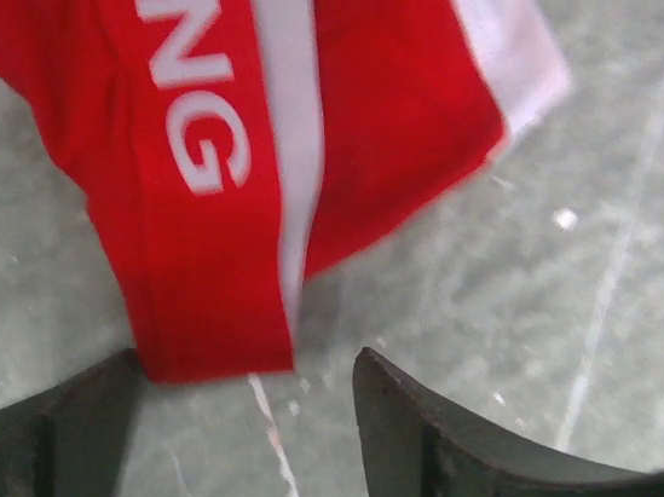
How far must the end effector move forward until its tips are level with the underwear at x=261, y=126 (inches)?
1.1
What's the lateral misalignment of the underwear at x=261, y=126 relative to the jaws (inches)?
right by 0.2
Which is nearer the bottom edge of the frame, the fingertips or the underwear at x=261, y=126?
the fingertips
